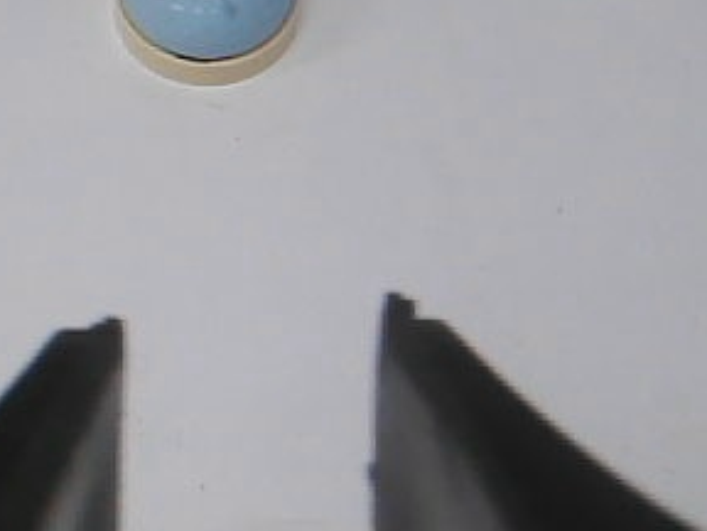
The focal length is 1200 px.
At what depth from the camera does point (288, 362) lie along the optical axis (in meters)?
0.36

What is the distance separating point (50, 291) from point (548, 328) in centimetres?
15.2

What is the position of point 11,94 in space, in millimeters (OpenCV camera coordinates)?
(-112, -55, 385)

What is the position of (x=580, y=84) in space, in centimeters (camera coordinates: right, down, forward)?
(7.7, -6.2, 41.5)

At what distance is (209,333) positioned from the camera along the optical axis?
365 mm

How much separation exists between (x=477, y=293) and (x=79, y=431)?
293mm

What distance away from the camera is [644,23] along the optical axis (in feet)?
1.40

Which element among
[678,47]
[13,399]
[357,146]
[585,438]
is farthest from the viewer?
[678,47]

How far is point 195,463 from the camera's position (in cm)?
35.0

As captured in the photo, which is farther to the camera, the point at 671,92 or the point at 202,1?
the point at 671,92

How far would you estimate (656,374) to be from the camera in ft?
1.24

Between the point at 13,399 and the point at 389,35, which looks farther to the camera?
the point at 389,35

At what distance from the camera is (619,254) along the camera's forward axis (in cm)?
39.2

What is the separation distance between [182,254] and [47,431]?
282mm

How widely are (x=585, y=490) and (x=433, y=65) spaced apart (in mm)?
333

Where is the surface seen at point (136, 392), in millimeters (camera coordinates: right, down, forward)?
(-64, 37, 356)

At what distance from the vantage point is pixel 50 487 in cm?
8.7

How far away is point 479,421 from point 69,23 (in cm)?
33.1

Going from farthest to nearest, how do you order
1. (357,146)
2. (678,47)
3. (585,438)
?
1. (678,47)
2. (357,146)
3. (585,438)

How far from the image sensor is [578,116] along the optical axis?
410 millimetres

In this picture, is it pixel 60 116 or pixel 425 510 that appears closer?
pixel 425 510

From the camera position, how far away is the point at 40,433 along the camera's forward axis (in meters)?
0.09

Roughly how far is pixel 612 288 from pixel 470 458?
11.93 inches
